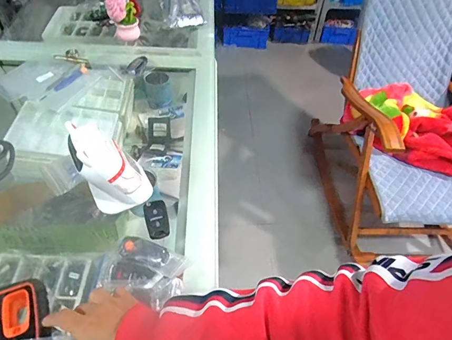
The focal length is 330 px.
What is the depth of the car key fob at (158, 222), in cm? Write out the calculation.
Edge pixels: (153, 201), (161, 239)
Physical size ≈ 5.9 cm
Size in pixels = sqrt((161 - 153)^2 + (239 - 201)^2) = 39 px
Distance = focal length * physical size / size in pixels = 330 * 5.9 / 39 = 49.9 cm
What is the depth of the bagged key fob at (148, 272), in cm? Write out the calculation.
Edge pixels: (105, 258), (181, 290)
Physical size ≈ 11.4 cm
Size in pixels = sqrt((181 - 105)^2 + (290 - 258)^2) = 82 px
Distance = focal length * physical size / size in pixels = 330 * 11.4 / 82 = 45.9 cm
